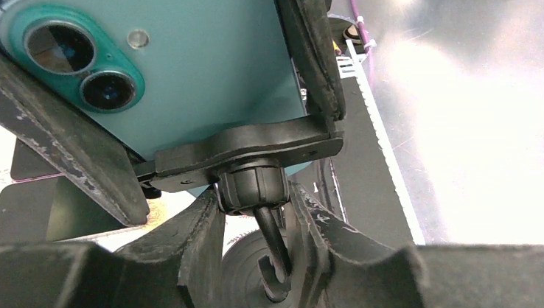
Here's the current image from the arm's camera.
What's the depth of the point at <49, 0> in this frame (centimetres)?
About 7.0 centimetres

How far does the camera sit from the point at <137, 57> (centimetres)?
About 8.9 centimetres

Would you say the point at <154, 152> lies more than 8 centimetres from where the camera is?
Yes

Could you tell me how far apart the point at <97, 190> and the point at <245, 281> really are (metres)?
About 0.222 metres

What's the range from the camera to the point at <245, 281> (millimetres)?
About 286 millimetres

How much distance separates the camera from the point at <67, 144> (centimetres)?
About 8.4 centimetres

